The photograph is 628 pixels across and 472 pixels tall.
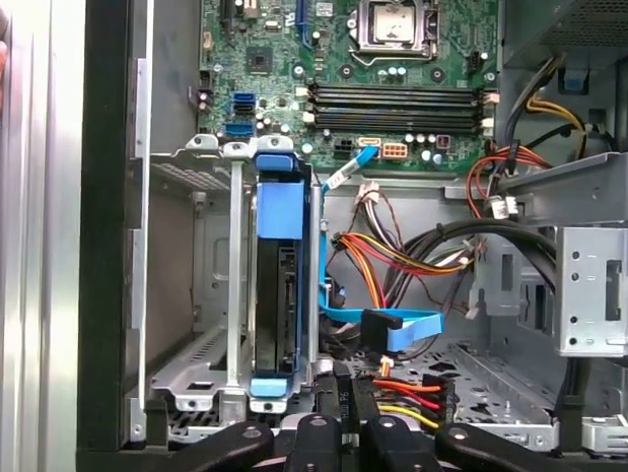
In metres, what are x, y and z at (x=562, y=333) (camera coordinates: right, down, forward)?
(0.118, 0.046, 0.188)

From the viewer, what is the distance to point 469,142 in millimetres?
336

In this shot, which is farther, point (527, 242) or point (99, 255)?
point (527, 242)

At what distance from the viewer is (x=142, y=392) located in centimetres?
18.1

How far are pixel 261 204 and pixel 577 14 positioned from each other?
25.2 centimetres

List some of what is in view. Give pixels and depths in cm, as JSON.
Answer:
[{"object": "metal cage", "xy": [235, 296], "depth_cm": 19.5}]

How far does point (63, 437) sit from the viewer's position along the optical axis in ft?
0.62

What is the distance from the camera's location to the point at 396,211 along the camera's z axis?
0.34 m

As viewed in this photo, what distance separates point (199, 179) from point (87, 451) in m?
0.17

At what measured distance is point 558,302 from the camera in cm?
19.0

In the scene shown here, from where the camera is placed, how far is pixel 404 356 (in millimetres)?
316

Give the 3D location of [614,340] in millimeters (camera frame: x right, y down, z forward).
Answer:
(143, 50, 187)

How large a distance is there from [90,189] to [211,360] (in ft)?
0.39

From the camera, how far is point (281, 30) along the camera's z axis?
1.102 ft

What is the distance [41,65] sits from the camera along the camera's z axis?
1.152 ft

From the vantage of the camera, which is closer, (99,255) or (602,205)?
(99,255)

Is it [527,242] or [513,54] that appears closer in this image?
[527,242]

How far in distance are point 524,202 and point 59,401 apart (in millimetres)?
310
